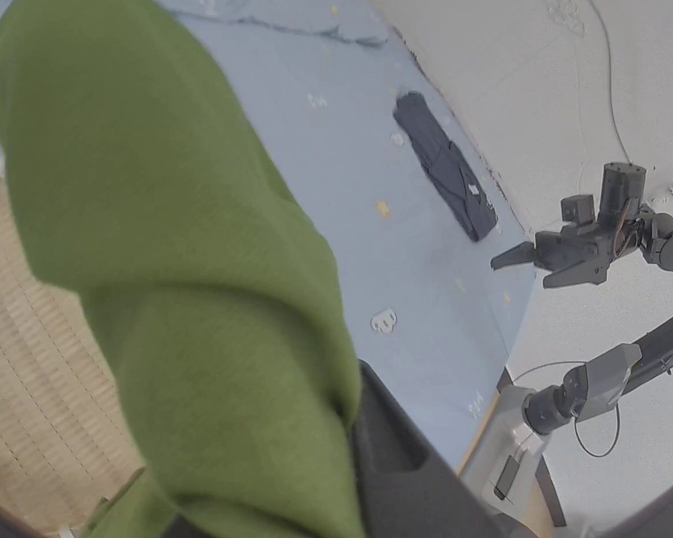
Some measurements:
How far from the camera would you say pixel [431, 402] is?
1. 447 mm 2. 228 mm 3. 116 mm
1. 447 mm
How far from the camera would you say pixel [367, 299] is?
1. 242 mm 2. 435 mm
2. 435 mm
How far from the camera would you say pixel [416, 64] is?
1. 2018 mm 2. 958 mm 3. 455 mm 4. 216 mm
2. 958 mm
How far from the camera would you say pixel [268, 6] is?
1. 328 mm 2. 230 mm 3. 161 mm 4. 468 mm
4. 468 mm
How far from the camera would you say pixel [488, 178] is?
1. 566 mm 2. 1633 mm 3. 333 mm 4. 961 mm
4. 961 mm
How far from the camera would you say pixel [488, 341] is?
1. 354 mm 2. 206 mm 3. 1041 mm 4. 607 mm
4. 607 mm
